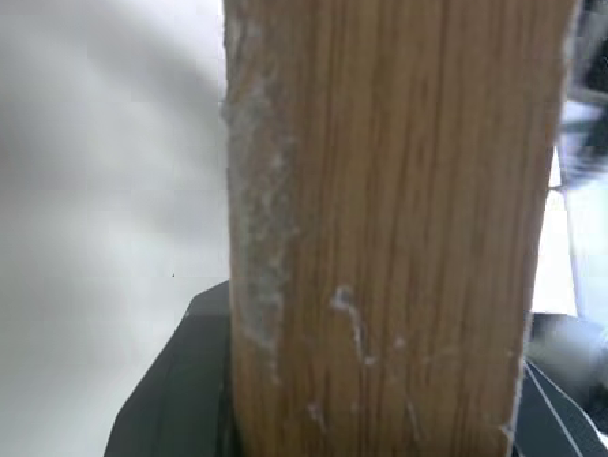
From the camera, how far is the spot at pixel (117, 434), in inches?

2.3

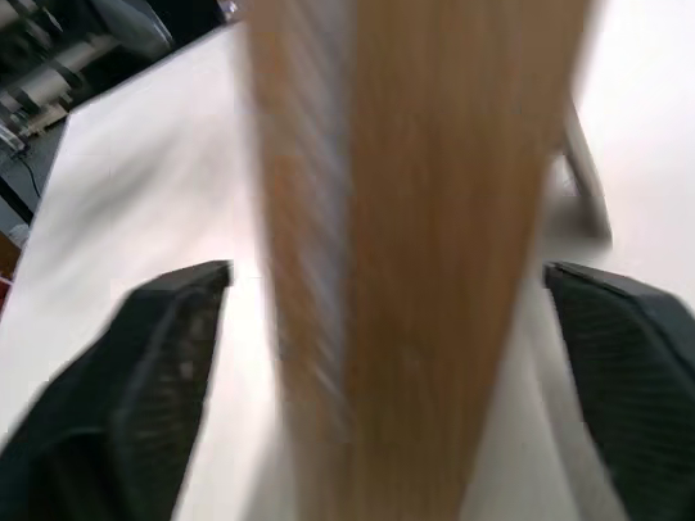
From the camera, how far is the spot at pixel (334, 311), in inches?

2.9

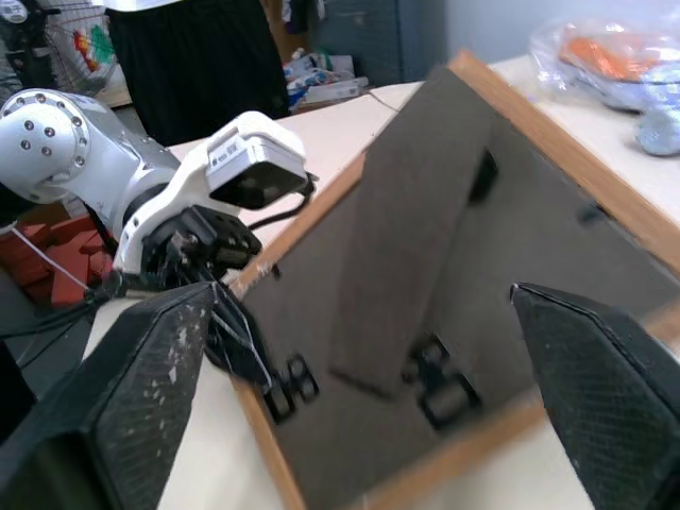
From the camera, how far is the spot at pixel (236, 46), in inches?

35.6

